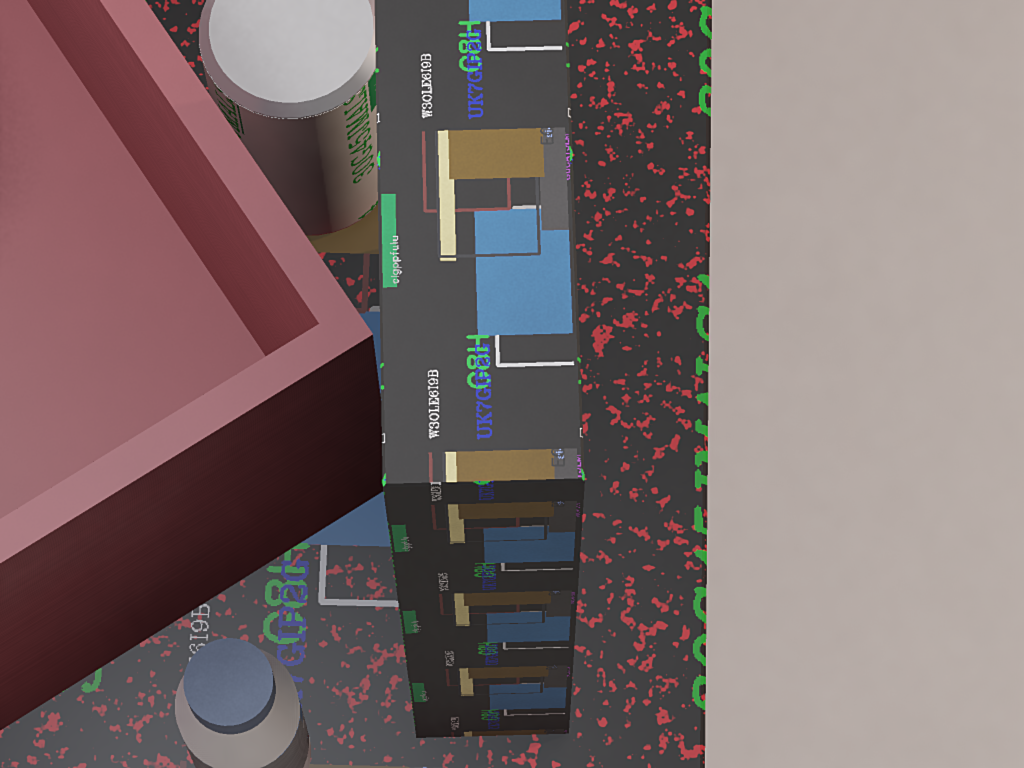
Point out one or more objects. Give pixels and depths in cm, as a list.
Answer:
- bottle (240, 709): 110.9 cm
- can (300, 99): 116.6 cm

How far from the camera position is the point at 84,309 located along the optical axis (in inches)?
49.91

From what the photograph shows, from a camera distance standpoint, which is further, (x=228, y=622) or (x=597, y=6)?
(x=597, y=6)

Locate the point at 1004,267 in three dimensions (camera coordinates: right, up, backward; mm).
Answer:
(307, 73, -2077)

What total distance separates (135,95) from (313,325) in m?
0.132

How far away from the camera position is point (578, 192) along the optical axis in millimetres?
1286

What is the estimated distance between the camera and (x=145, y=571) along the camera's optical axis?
1.159m

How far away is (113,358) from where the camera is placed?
49.66 inches

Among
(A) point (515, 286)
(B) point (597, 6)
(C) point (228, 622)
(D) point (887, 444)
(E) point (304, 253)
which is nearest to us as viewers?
(A) point (515, 286)

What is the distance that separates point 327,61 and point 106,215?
0.493ft

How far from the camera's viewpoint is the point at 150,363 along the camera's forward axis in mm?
1261

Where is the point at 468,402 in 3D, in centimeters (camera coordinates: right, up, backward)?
(-1.2, -0.5, -92.6)

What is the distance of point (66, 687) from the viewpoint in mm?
1222

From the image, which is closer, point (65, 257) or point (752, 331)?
point (65, 257)

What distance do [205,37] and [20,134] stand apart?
0.473 feet

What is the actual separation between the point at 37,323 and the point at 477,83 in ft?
1.177

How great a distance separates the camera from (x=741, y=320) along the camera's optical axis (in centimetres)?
206.6

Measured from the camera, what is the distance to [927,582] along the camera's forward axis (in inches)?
79.23
